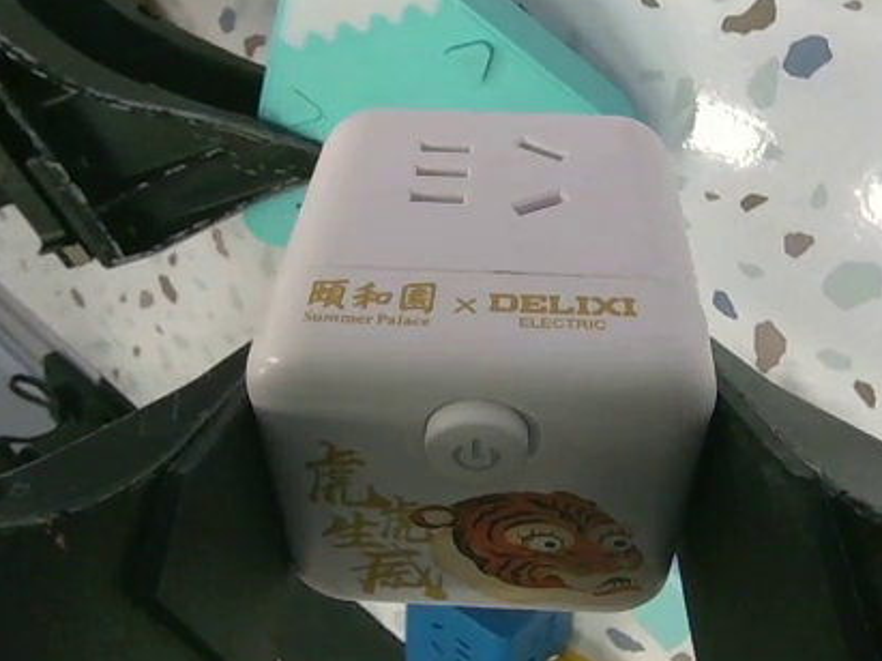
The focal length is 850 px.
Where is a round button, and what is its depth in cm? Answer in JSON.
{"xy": [473, 438], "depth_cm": 9.8}
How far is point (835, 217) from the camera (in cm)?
27.7
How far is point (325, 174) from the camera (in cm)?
12.3
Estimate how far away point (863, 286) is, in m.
0.278
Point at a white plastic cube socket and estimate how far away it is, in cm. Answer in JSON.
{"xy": [483, 374], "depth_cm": 9.5}
